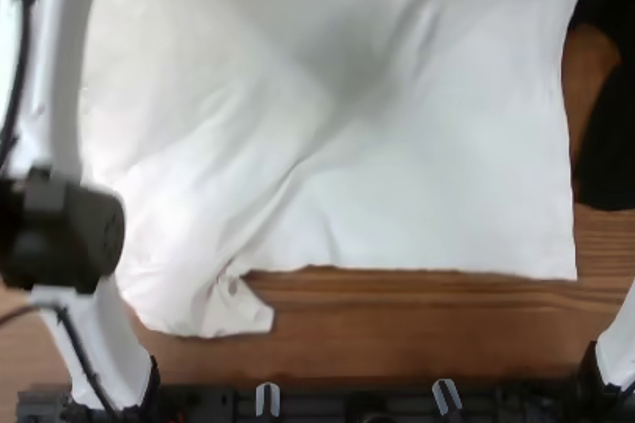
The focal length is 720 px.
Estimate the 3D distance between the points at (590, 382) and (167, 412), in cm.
42.5
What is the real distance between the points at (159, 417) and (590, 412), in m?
0.423
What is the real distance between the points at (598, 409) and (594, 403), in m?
0.008
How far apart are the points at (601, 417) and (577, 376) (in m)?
0.042
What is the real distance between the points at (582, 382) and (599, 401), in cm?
2.6
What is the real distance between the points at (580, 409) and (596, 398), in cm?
3.0
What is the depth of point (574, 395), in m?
0.715
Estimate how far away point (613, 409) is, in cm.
68.6
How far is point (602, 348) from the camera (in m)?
0.692
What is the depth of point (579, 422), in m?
0.729
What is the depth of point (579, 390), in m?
0.703
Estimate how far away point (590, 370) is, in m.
0.717
